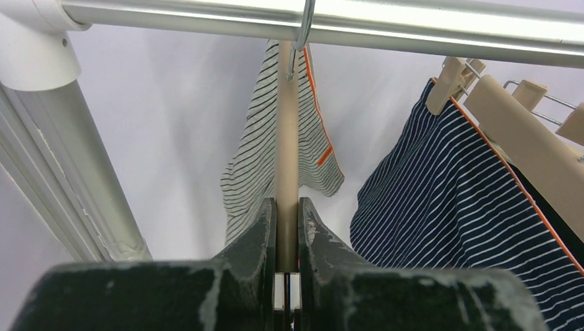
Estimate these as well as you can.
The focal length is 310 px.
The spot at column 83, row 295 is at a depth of 3 centimeters.
